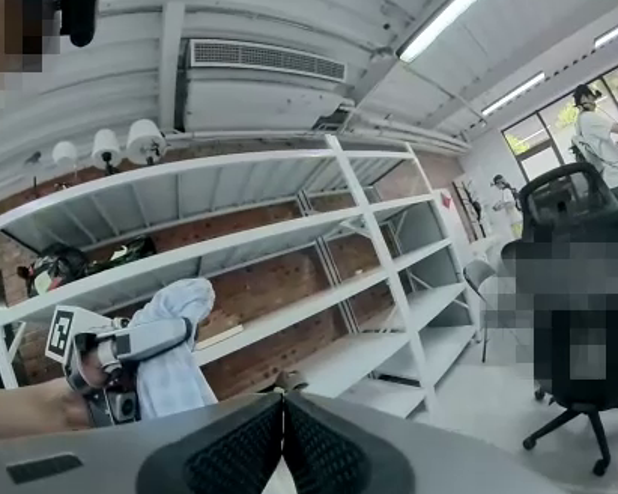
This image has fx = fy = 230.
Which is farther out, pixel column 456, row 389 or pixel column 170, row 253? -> pixel column 456, row 389
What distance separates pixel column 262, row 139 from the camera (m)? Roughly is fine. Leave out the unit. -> 2.0
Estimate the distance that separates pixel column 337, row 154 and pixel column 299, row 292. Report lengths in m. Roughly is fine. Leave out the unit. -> 1.0
